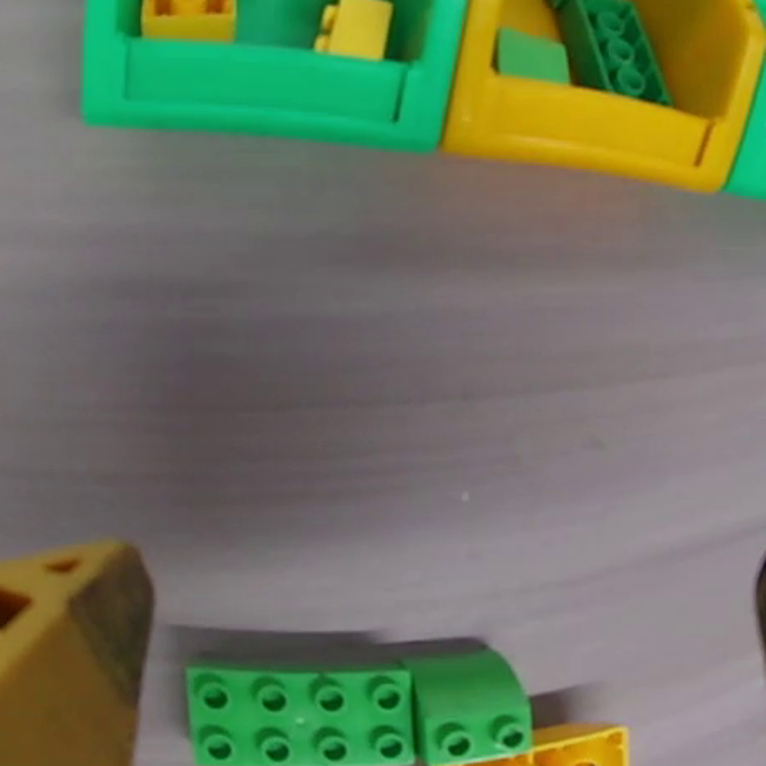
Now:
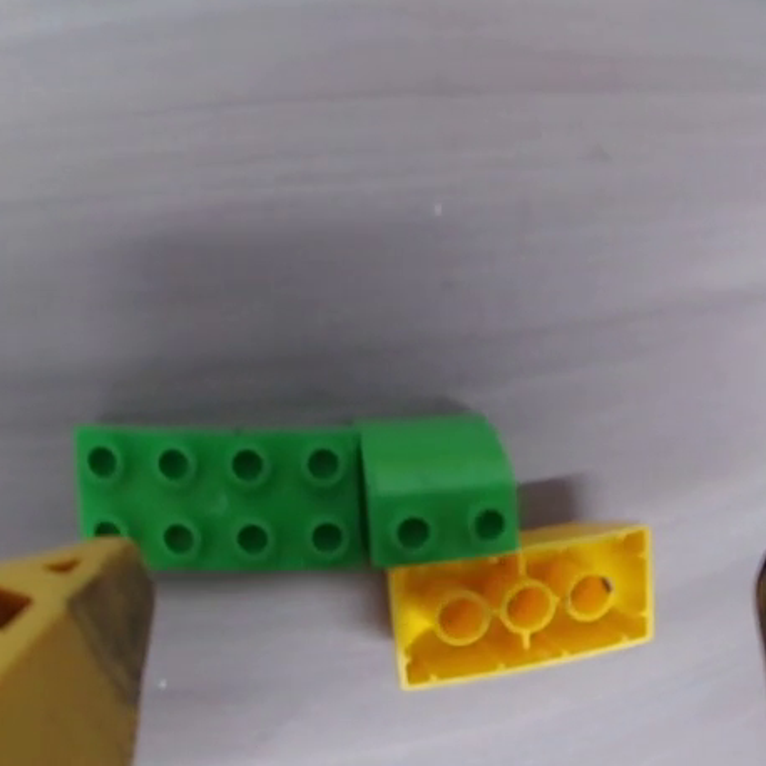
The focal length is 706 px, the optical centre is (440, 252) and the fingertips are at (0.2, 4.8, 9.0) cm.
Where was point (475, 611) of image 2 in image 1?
out of view
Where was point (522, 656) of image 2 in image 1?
out of view
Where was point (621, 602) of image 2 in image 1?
out of view
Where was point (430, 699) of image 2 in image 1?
out of view
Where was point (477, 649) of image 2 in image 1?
out of view
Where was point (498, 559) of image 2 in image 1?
[515, 756]
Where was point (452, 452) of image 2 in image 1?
[482, 684]
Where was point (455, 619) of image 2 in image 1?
out of view
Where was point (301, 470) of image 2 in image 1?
[370, 701]
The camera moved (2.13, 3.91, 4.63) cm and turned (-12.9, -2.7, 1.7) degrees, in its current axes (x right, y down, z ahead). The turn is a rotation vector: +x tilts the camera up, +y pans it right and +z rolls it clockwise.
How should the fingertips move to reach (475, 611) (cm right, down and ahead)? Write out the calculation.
Match in image 1: out of view, so can't triangulate
Depth by eye ≈ 14.2 cm
Right of the camera ≈ 0.8 cm
Down from the camera ≈ 8.0 cm
Offset = (right, down, depth) - fingertips = (0.8, 8.0, 14.2) - (0.2, 4.8, 9.0) = (0.6, 3.2, 5.2) cm
Would closing now pinch that exact spot? no
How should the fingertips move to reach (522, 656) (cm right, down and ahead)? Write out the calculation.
Match in image 1: out of view, so can't triangulate
Depth by eye ≈ 14.1 cm
Right of the camera ≈ 1.9 cm
Down from the camera ≈ 9.3 cm
Offset = (right, down, depth) - fingertips = (1.9, 9.3, 14.1) - (0.2, 4.8, 9.0) = (1.7, 4.5, 5.1) cm
Would closing now pinch that exact spot? no
